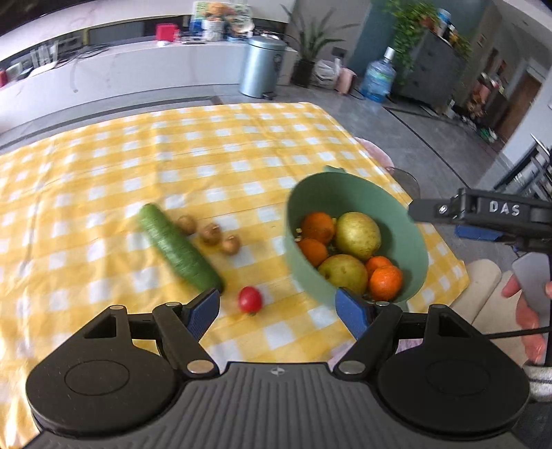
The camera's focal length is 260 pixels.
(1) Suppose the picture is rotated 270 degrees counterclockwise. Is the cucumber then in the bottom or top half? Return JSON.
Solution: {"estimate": "top"}
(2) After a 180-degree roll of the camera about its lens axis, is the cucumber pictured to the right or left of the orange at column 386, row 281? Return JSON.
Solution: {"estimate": "right"}
